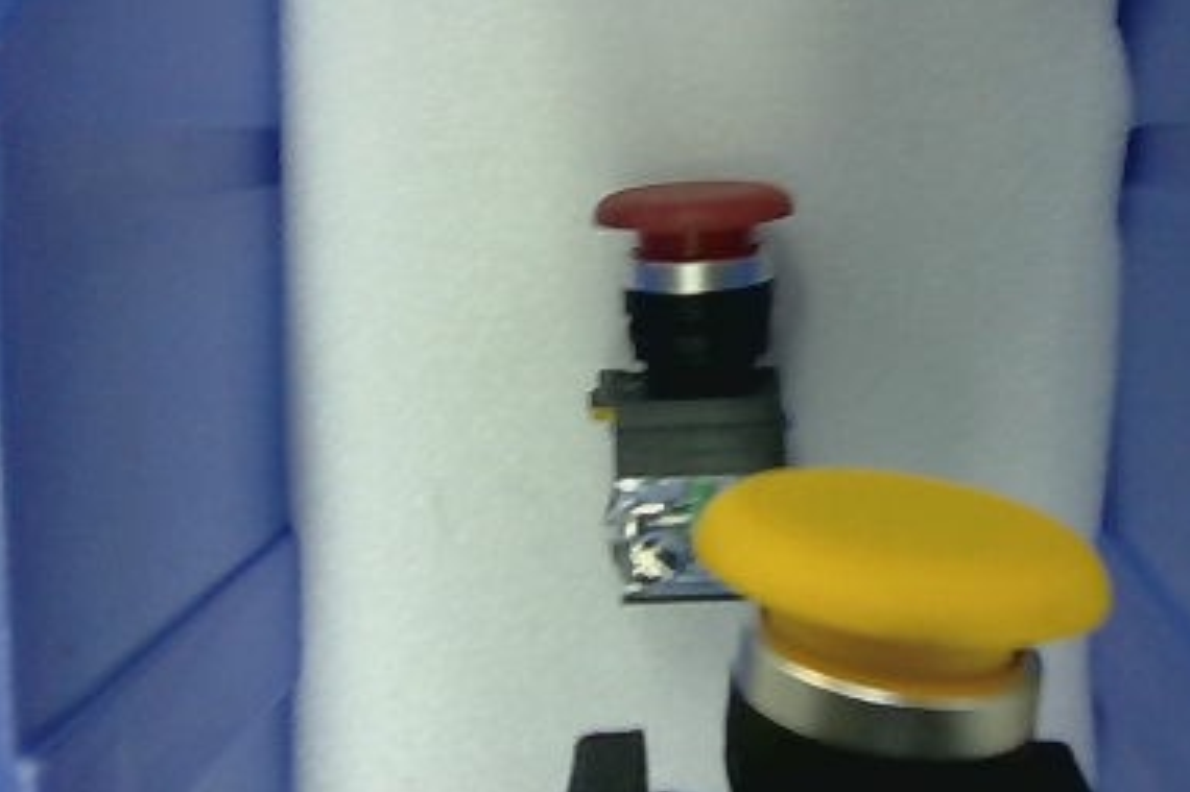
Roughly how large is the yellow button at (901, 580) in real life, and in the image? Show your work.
Actual span ≈ 4.2 cm
Opposite edges: (699, 552), (1105, 610)
Apparent span = √((1105 - 699)² + (610 - 552)²) = 410 px
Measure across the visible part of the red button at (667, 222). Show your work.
Actual span ≈ 3.2 cm
Opposite edges: (596, 222), (771, 222)
Apparent span = 771 - 596 = 175 px
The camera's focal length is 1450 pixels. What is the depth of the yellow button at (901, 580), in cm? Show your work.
Depth = focal length · actual span / apparent span = 1450 · 4.2 / 410 = 14.9 cm
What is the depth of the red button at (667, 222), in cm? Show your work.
Depth = focal length · actual span / apparent span = 1450 · 3.2 / 175 = 26.5 cm
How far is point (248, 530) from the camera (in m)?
0.286
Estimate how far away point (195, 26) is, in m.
0.256
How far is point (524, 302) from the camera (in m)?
0.301
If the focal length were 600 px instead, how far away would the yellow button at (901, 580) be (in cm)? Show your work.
Depth = focal length · actual span / apparent span = 600 · 4.2 / 410 = 6.1 cm
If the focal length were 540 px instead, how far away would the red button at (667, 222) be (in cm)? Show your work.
Depth = focal length · actual span / apparent span = 540 · 3.2 / 175 = 9.9 cm
